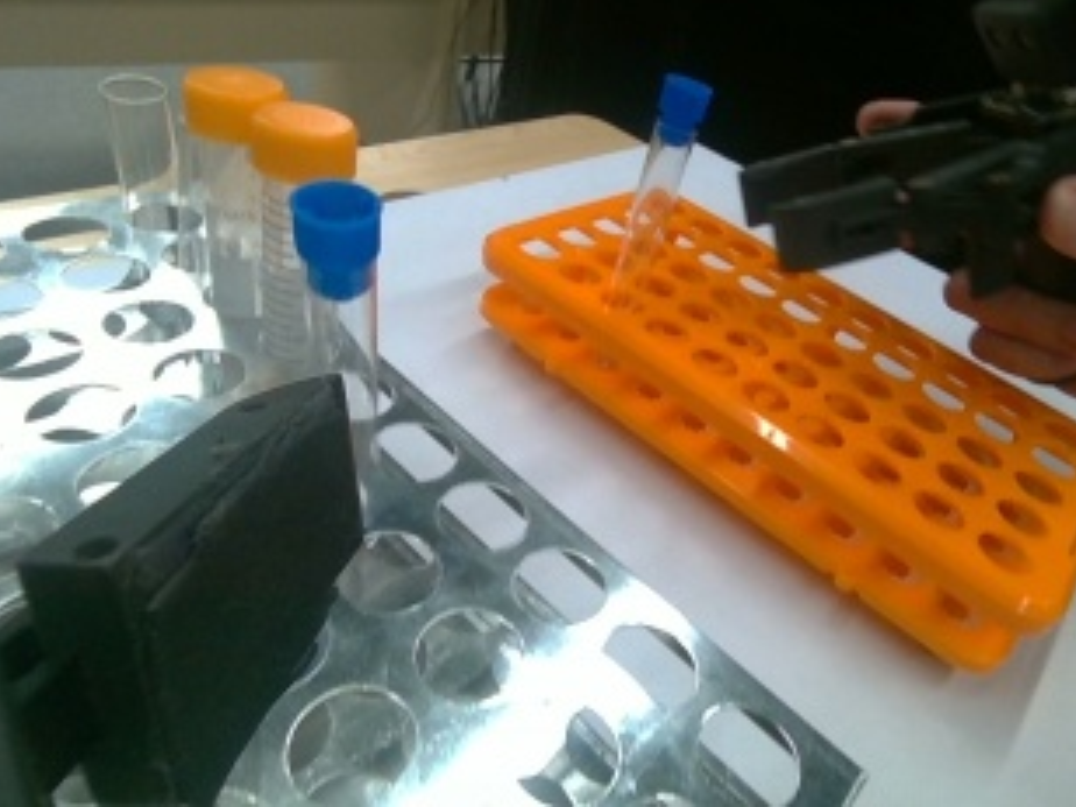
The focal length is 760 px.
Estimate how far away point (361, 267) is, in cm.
14.7
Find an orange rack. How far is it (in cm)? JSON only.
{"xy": [899, 466], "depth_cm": 25.2}
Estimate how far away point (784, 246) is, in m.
0.26
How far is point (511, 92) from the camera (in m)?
1.40
